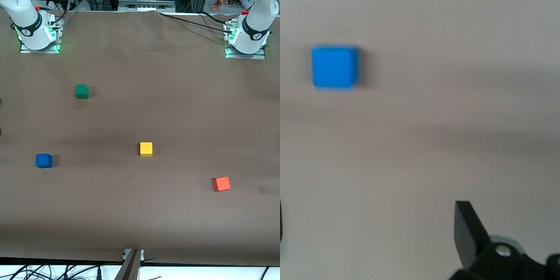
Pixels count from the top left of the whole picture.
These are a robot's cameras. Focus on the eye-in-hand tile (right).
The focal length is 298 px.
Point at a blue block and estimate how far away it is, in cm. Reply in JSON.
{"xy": [335, 66], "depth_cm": 35.9}
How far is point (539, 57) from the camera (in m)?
0.381
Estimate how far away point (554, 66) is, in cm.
38.2
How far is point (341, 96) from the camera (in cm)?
41.9
